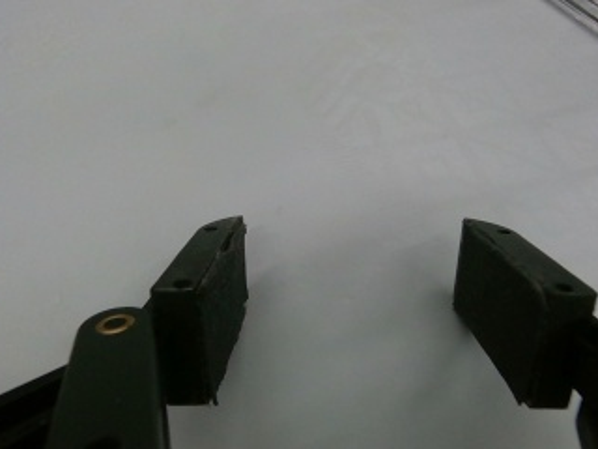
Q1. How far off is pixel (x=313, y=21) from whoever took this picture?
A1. 17.3 centimetres

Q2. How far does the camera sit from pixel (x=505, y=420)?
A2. 8.7 centimetres

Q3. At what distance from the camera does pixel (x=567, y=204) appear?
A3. 12.3 centimetres

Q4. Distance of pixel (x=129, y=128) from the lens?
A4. 14.7 centimetres

